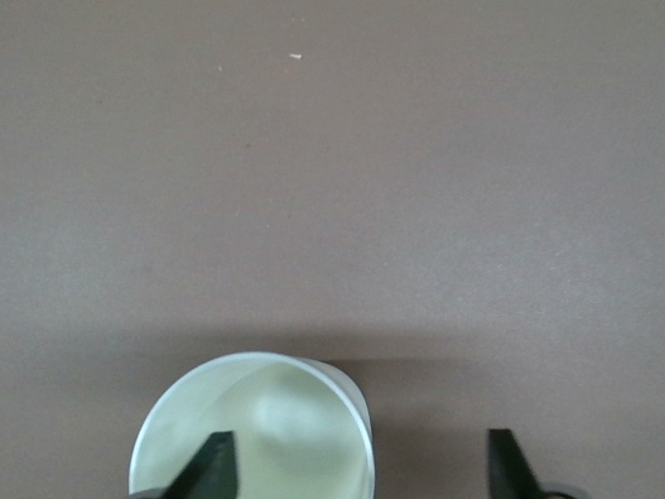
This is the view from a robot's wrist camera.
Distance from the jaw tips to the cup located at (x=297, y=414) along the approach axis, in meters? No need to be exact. 0.06 m.
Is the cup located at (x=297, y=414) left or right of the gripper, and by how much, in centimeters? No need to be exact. Left: 3 cm.
